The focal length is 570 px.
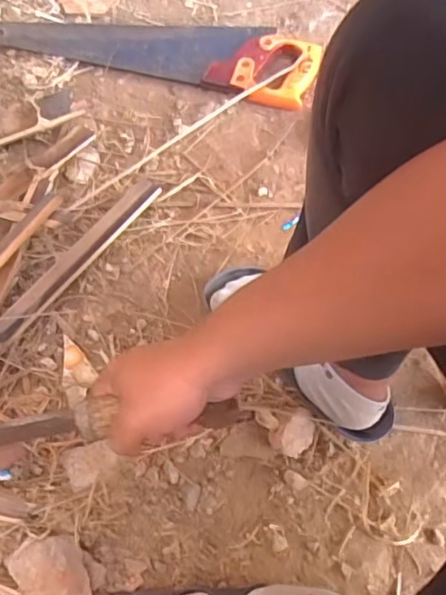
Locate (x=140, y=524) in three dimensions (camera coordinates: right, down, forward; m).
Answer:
(-0.095, 0.256, 0.632)

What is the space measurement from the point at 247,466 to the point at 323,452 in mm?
93

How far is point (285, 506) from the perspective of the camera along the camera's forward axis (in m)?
0.68

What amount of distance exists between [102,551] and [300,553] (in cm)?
22.3

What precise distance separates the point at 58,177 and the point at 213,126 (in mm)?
246

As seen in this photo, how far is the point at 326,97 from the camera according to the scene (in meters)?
0.41

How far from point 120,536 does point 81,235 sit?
15.38 inches

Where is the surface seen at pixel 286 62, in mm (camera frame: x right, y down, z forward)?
(92, -369, 935)

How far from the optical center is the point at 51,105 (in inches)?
32.26

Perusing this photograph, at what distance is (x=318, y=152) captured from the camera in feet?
1.42

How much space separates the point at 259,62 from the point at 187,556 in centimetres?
71.4

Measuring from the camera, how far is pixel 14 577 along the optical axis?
54.7 cm

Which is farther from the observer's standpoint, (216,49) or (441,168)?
(216,49)

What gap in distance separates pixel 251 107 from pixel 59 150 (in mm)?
301

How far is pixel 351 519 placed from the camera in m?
0.68

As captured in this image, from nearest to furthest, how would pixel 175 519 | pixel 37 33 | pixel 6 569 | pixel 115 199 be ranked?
1. pixel 6 569
2. pixel 175 519
3. pixel 115 199
4. pixel 37 33

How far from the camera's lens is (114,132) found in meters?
0.85

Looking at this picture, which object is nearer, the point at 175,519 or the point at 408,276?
the point at 408,276

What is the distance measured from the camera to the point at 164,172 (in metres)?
0.82

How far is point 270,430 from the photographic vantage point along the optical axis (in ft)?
2.26

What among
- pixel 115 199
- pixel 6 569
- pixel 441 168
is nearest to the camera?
pixel 441 168

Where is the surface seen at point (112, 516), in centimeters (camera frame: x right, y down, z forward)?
(-12.5, 24.4, 61.7)

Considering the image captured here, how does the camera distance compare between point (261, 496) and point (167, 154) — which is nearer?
point (261, 496)
